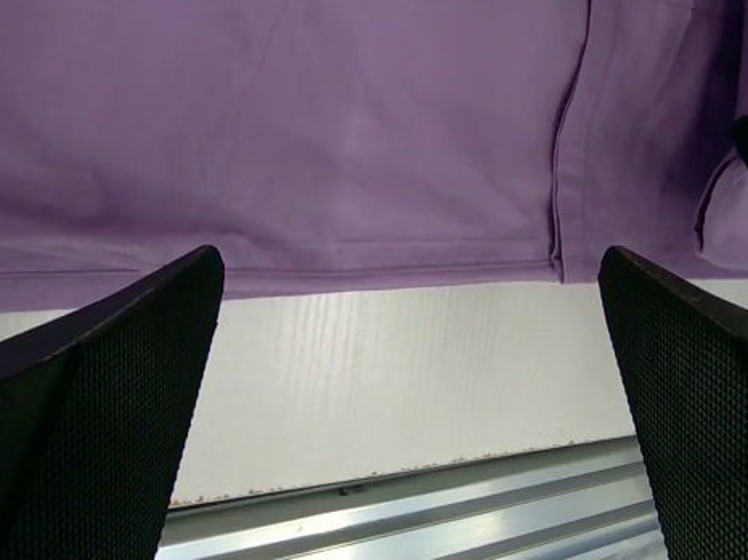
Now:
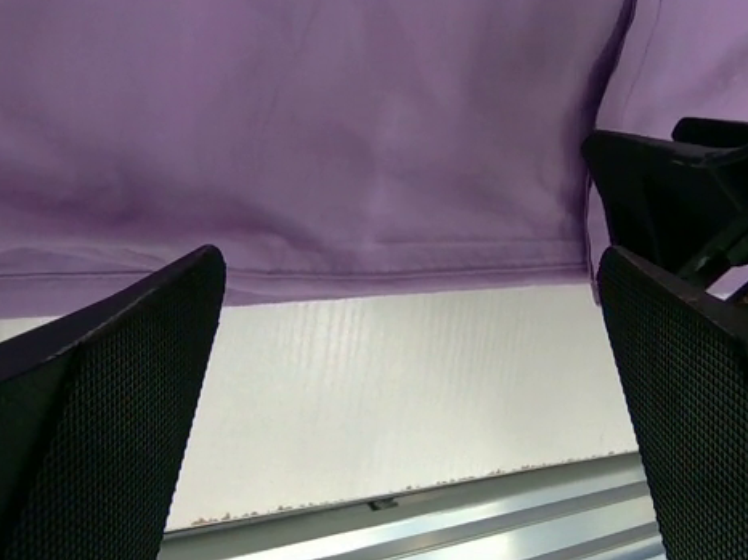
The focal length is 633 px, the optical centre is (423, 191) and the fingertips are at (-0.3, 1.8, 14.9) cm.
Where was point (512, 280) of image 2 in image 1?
[467, 277]
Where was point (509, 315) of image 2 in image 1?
[469, 310]
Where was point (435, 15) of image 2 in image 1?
[391, 34]
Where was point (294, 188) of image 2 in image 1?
[258, 193]
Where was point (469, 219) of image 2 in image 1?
[425, 220]
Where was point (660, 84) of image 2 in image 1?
[620, 96]
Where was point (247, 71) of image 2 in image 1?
[212, 87]
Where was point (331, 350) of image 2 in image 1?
[298, 343]
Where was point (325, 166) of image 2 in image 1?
[287, 172]
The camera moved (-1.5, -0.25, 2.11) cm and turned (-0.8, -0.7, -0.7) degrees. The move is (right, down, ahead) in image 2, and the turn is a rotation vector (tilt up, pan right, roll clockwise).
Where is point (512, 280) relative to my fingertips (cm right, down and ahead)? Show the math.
Match in image 1: (467, 277)
Lens distortion: small
Corrected for the turn = (467, 277) rotated by (0.8, 0.7, 0.7) degrees = (474, 269)
Parallax in x = 474 - 512 = -38 px
Pixels from centre = 474 - 423 = 51 px
Depth = (focal length · move right - pixels from centre · move ahead) / parallax = (633 · (-1.5) - 51 · 2.11) / (-38) = (-949.5 - 107.61) / (-38) = -1057.11 / (-38) = 27.8 cm
Right of the camera = (x - centre x) · depth / focal length = (512 - 423) · 27.8 / 633 = 3.9 cm
Down from the camera = (y - centre y) · depth / focal length = (280 - 191) · 27.8 / 633 = 3.9 cm
From the fingertips = (right, down, depth) - fingertips = (3.9, 3.9, 27.8) - (-0.3, 1.8, 14.9) = (4.2, 2.1, 12.9) cm
Between the fingers? no
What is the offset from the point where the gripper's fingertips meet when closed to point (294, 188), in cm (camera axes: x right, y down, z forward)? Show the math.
Match in image 1: (258, 193)
Lens distortion: small
Corrected for the turn = (258, 193) rotated by (0.8, 0.7, 0.7) degrees = (266, 182)
Parallax in x = 266 - 294 = -28 px
Pixels from centre = 266 - 423 = -157 px
Depth = (focal length · move right - pixels from centre · move ahead) / parallax = (633 · (-1.5) - (-157) · 2.11) / (-28) = (-949.5 - (-331.27)) / (-28) = -618.23 / (-28) = 22.1 cm
Right of the camera = (x - centre x) · depth / focal length = (294 - 423) · 22.1 / 633 = -4.5 cm
Down from the camera = (y - centre y) · depth / focal length = (188 - 191) · 22.1 / 633 = -0.1 cm
From the fingertips = (right, down, depth) - fingertips = (-4.5, -0.1, 22.1) - (-0.3, 1.8, 14.9) = (-4.2, -1.9, 7.2) cm
Between the fingers? no
